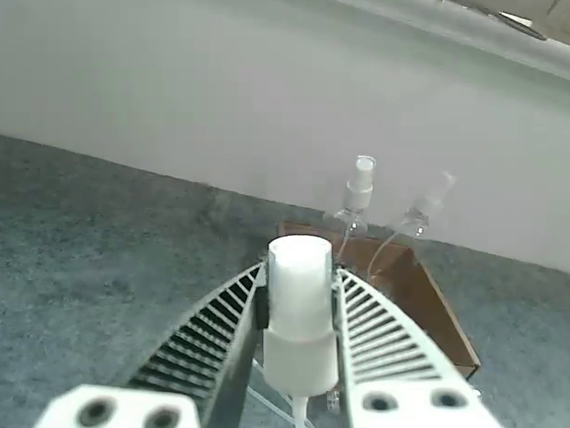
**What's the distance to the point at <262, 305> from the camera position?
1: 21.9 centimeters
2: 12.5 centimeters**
2

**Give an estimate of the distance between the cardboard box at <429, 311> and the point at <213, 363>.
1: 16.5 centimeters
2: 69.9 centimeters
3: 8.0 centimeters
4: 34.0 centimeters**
4

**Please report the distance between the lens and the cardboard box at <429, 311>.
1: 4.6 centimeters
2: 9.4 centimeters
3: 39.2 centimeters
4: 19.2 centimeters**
3

